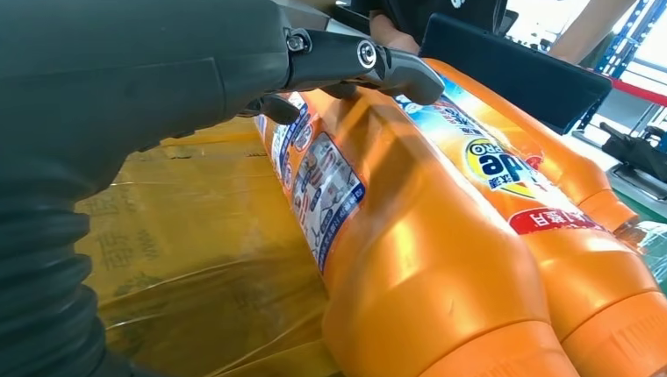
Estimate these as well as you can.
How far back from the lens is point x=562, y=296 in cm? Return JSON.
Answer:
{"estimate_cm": 14.8}
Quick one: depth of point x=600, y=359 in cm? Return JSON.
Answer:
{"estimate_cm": 13.4}
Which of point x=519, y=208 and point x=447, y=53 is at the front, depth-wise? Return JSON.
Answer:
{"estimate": "point x=519, y=208"}
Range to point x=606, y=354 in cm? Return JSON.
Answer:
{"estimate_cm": 13.3}
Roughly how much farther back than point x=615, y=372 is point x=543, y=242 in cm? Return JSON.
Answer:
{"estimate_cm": 3.0}
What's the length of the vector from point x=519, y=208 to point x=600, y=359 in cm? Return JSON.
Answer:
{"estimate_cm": 6.9}
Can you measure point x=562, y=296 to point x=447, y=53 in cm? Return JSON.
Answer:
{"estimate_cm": 39.8}
